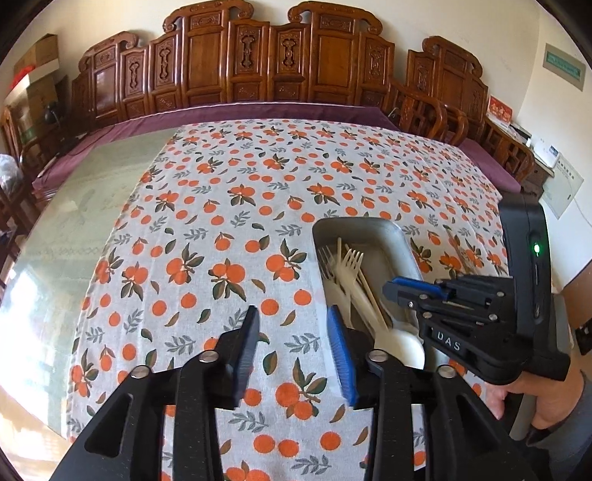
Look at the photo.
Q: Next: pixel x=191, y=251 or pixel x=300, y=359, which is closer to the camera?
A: pixel x=300, y=359
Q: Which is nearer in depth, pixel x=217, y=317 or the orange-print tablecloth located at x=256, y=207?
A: pixel x=217, y=317
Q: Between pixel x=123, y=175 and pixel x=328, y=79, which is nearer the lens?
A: pixel x=123, y=175
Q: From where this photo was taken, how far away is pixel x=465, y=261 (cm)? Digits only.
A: 33.3
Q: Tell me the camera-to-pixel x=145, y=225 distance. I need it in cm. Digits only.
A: 33.3
